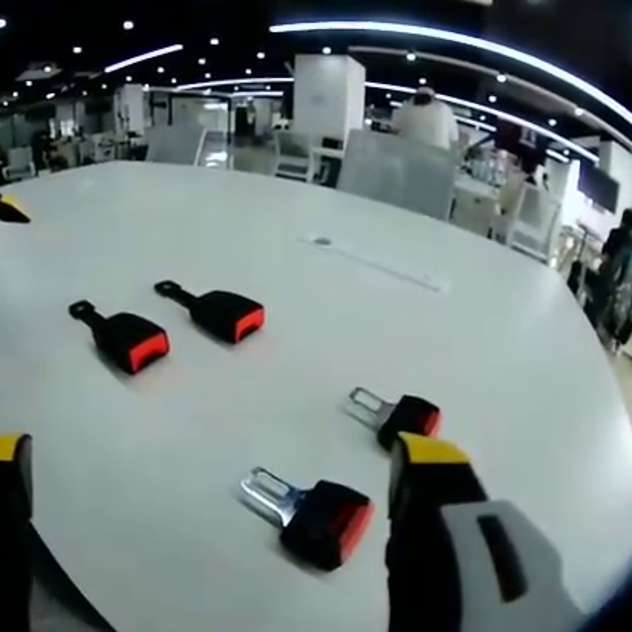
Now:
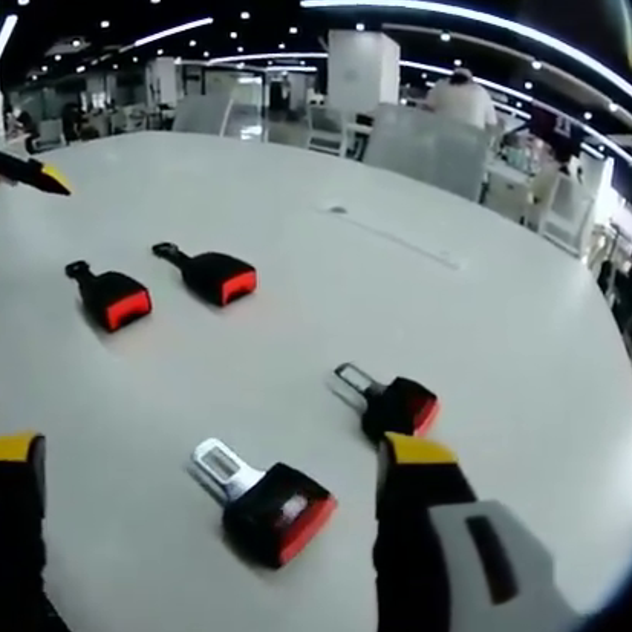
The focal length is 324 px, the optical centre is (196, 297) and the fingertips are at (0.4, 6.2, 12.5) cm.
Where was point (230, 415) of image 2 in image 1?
[259, 443]
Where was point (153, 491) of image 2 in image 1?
[201, 519]
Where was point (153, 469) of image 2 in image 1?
[199, 498]
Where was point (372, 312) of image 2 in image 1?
[369, 339]
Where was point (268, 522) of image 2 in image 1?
[325, 530]
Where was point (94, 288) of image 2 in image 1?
[105, 330]
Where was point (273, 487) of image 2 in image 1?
[322, 502]
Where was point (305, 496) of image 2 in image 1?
[351, 505]
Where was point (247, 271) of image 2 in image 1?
[256, 309]
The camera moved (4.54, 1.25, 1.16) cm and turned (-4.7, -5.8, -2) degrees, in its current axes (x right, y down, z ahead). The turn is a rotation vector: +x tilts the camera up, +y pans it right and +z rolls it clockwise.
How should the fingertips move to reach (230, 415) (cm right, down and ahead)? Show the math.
Match in image 1: (259, 443)
Lens distortion: too large to triangulate
Depth ≈ 21.3 cm
Right of the camera ≈ 2.3 cm
Down from the camera ≈ 8.2 cm
From the fingertips = (right, down, depth) - fingertips = (2.3, 8.2, 21.3) - (0.4, 6.2, 12.5) = (1.9, 2.0, 8.8) cm
If I closed now, would that point be between the fingertips? no
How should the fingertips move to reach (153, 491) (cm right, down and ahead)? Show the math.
Match in image 1: (201, 519)
Lens distortion: too large to triangulate
Depth ≈ 16.7 cm
Right of the camera ≈ -2.5 cm
Down from the camera ≈ 11.6 cm
From the fingertips = (right, down, depth) - fingertips = (-2.5, 11.6, 16.7) - (0.4, 6.2, 12.5) = (-2.9, 5.4, 4.2) cm
If I closed now, would that point be between the fingertips? no
